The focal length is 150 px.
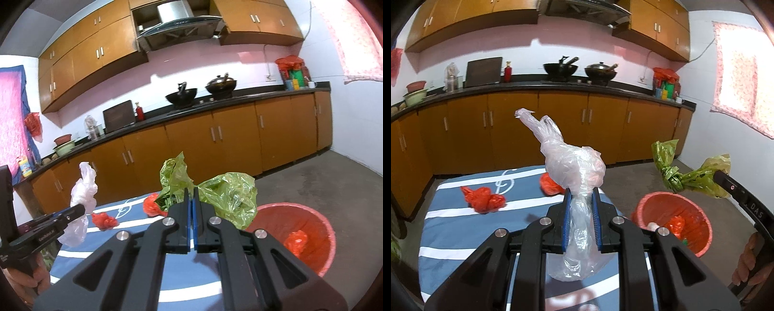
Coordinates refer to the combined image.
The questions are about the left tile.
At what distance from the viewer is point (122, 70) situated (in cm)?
136.5

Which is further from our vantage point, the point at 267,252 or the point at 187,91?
the point at 187,91

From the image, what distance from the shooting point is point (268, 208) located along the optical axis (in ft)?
1.141

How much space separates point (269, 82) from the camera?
150.2 cm

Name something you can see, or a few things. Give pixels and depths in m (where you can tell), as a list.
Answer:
- crumpled green plastic bag [227, 193]: 0.136 m
- red waste basket [318, 229]

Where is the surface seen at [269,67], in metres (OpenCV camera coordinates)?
(1.015, -1.146, 1.438)

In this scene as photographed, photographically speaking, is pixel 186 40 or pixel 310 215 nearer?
pixel 310 215

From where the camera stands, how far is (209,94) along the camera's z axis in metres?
1.556

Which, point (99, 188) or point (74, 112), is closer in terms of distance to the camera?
point (99, 188)

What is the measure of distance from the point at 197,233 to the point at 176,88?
1667 millimetres

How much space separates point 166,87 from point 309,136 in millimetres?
1665

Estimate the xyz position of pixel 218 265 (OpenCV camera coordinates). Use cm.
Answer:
(5.5, 22.1, 23.1)

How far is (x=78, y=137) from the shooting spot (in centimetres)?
164.3

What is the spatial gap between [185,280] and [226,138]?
106.0cm

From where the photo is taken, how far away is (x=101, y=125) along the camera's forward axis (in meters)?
1.478

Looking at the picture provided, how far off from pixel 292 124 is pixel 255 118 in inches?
16.57

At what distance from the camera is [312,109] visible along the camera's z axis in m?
1.064

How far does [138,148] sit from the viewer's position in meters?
1.153
